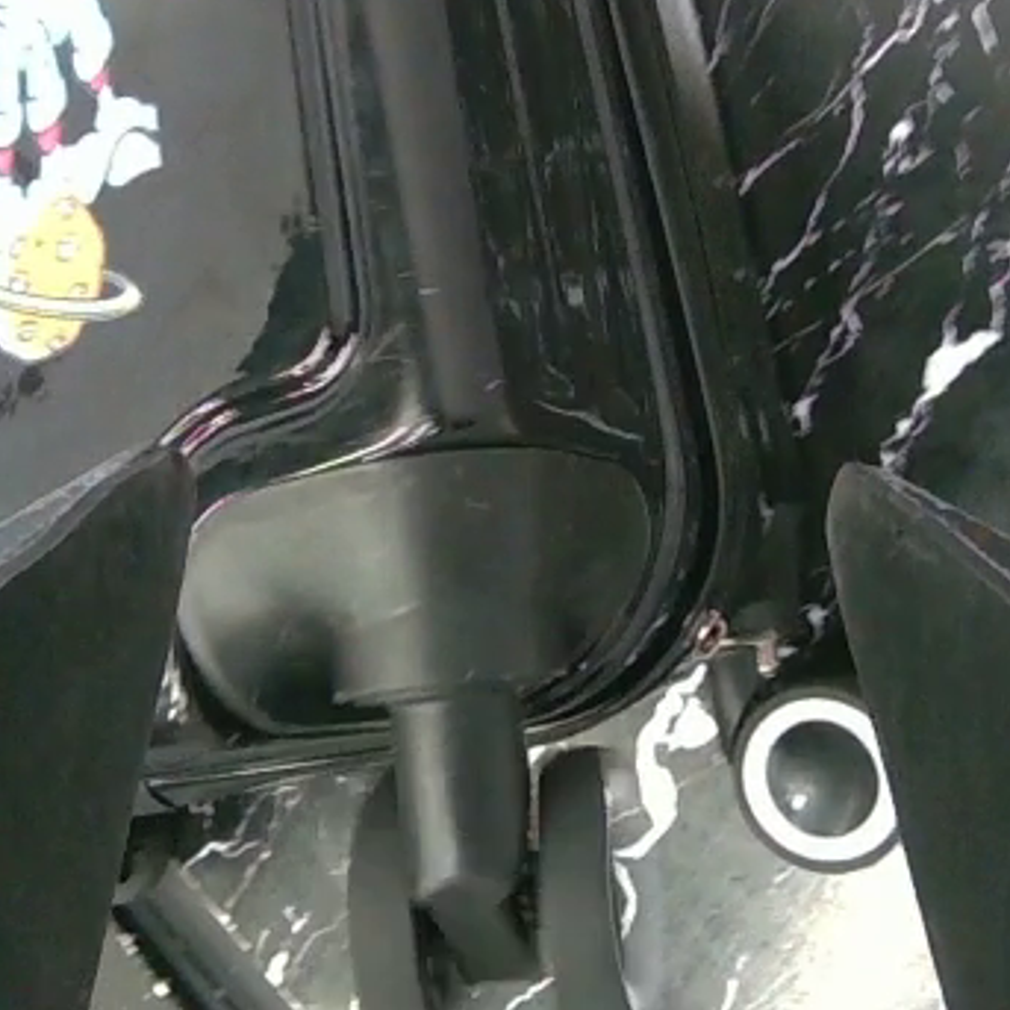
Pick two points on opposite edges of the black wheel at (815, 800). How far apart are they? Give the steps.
Actual size ≈ 5.5 cm
Edge pixels: (788, 690), (834, 873)
Size in the image = sqrt((834 - 788)^2 + (873 - 690)^2) = 189 px
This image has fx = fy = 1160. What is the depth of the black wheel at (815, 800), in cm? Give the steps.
Depth = focal length * actual size / size in the image = 1160 * 5.5 / 189 = 33.8 cm
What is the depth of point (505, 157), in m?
0.241
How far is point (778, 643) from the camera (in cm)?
39.8
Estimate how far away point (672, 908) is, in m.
0.404
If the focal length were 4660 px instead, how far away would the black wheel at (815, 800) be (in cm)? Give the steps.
Depth = focal length * actual size / size in the image = 4660 * 5.5 / 189 = 135.6 cm
